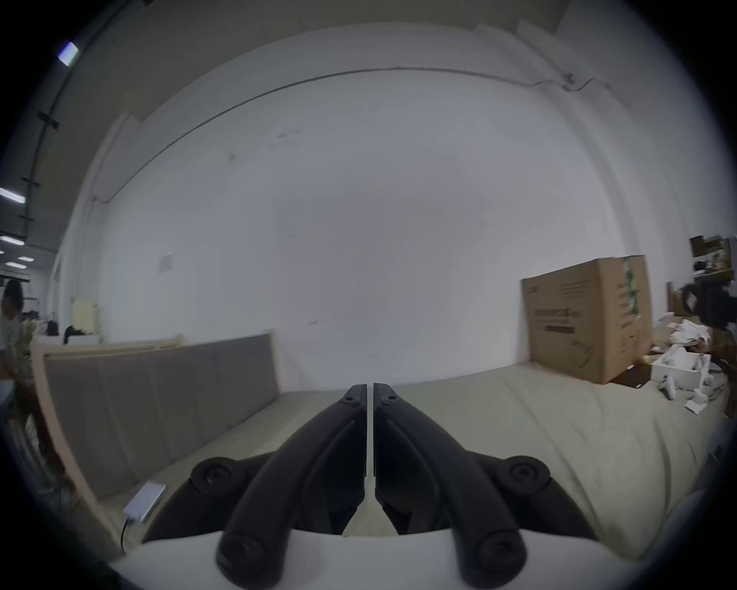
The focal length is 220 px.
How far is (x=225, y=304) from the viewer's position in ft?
4.292

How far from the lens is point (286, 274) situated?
1.268m

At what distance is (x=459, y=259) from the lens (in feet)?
3.775

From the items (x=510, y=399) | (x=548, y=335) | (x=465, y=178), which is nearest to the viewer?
(x=510, y=399)

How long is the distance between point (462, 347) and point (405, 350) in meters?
0.314

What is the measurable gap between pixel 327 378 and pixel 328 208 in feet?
3.356

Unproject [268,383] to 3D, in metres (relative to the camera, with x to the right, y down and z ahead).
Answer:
(-0.494, 0.431, 0.955)

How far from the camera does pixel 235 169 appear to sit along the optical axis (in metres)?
1.432

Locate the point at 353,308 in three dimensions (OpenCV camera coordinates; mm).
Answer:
(-83, 70, 1200)

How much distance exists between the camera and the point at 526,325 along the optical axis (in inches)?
41.89

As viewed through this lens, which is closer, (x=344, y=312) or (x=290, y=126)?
(x=344, y=312)

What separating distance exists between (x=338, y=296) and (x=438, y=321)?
1.859 ft

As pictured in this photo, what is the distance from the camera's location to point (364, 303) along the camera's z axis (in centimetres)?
119.5

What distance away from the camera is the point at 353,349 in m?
1.179

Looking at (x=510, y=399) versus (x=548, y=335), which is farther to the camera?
(x=548, y=335)

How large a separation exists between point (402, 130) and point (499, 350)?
160.3cm

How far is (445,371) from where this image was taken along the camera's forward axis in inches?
43.49

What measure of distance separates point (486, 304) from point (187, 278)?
2.159 metres

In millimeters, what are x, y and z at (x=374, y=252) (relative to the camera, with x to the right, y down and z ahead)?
(32, -242, 1213)

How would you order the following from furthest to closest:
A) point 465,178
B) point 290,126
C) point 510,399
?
1. point 290,126
2. point 465,178
3. point 510,399

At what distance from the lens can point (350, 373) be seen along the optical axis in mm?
1169

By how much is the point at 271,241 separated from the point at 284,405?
0.991 meters

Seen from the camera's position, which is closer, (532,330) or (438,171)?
(532,330)
